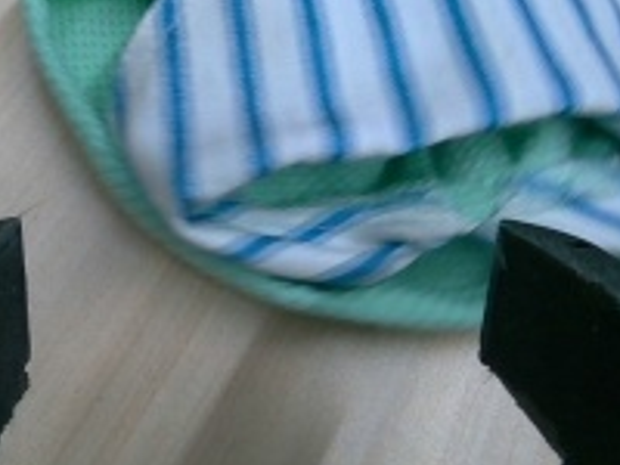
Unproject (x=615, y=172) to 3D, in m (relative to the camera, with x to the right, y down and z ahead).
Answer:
(0.064, -0.013, 0.156)

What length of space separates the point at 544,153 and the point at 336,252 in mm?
50

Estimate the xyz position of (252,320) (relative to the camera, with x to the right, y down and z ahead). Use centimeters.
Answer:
(-1.2, 1.8, 14.1)

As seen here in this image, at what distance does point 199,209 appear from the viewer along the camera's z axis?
13.0cm

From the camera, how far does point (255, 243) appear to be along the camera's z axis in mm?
131

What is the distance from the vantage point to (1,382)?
0.263 ft

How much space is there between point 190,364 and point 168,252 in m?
0.024

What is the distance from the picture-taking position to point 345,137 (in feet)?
0.426

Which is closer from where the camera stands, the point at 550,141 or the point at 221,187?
the point at 221,187

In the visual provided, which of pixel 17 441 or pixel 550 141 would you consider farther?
pixel 550 141

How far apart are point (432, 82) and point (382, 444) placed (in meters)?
0.073

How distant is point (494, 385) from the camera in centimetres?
15.0

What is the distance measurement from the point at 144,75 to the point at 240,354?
0.060 meters

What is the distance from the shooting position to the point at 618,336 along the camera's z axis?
0.079 m

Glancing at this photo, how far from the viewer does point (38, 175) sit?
14.0cm

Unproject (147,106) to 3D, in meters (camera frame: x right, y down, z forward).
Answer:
(-0.032, -0.025, 0.129)

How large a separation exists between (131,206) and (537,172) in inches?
3.37

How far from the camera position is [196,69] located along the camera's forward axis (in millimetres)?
130

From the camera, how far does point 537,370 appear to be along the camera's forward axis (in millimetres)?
92

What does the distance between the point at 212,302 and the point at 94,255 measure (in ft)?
0.088
